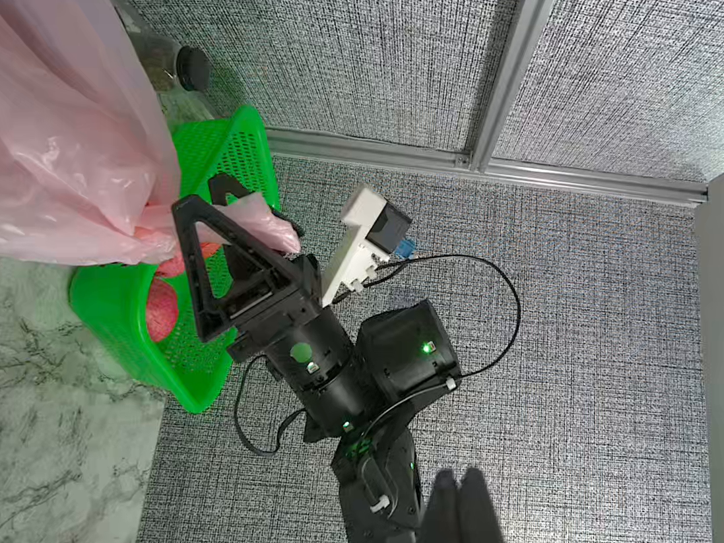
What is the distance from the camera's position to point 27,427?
1.681 ft

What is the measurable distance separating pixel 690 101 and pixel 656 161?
7.33 inches

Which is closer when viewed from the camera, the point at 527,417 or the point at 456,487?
the point at 456,487

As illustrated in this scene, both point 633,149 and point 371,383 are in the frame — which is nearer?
point 371,383

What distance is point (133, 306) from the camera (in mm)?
486

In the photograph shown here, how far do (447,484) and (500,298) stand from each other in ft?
2.502

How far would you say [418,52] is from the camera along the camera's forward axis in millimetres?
580

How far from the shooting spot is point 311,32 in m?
0.587

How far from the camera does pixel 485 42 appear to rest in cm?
53.5

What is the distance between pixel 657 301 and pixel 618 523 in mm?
378

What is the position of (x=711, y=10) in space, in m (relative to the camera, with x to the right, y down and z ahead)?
(0.388, -0.274, 0.410)

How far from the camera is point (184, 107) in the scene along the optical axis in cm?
68.4

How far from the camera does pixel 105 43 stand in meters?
0.279

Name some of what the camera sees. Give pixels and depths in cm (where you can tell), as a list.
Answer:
- green basket (126,326): 50.1 cm
- pink film (254,225)

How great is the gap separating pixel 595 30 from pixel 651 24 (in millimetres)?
62

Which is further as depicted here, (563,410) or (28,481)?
(563,410)

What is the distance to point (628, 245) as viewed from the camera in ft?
2.611

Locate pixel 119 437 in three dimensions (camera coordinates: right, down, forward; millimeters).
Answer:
(-300, 196, 657)
